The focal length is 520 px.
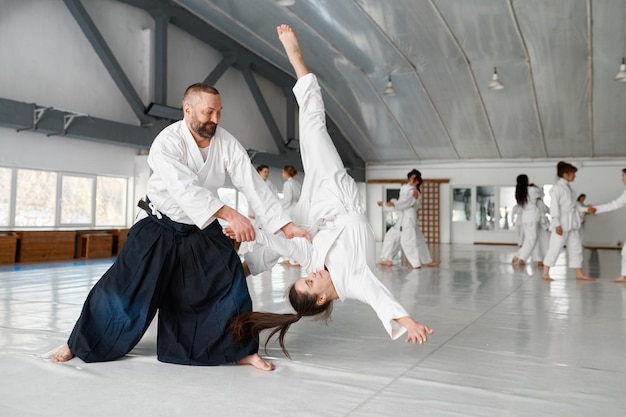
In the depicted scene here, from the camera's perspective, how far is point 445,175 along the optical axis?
15609 millimetres

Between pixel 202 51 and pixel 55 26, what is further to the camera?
pixel 202 51

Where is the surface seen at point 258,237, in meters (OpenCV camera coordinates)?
(-0.25, 0.14, 2.41)

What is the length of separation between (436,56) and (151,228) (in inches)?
374

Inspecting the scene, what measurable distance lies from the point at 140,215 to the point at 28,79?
22.5 feet

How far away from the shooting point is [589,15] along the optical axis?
874 centimetres

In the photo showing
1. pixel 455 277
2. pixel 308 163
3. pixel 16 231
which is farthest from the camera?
pixel 16 231

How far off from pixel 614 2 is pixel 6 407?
9.61 meters

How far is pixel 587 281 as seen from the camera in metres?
5.75

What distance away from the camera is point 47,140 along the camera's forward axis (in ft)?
27.6

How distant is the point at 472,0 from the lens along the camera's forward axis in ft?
28.4

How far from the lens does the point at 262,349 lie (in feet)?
8.87

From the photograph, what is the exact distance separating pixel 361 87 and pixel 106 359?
433 inches

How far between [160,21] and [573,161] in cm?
1116

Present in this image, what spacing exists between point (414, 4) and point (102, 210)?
6.82 metres

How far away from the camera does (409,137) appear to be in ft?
47.5

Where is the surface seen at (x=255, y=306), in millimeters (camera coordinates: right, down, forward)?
(-451, 768, 4055)

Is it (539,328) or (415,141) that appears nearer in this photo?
(539,328)

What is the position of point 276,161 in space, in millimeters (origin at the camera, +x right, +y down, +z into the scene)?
(-930, -1197, 13172)

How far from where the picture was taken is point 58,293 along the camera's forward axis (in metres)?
4.38

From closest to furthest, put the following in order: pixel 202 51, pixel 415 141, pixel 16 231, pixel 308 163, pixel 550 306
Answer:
pixel 308 163 → pixel 550 306 → pixel 16 231 → pixel 202 51 → pixel 415 141

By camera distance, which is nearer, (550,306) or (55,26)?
(550,306)

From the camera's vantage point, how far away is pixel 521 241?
29.8 ft
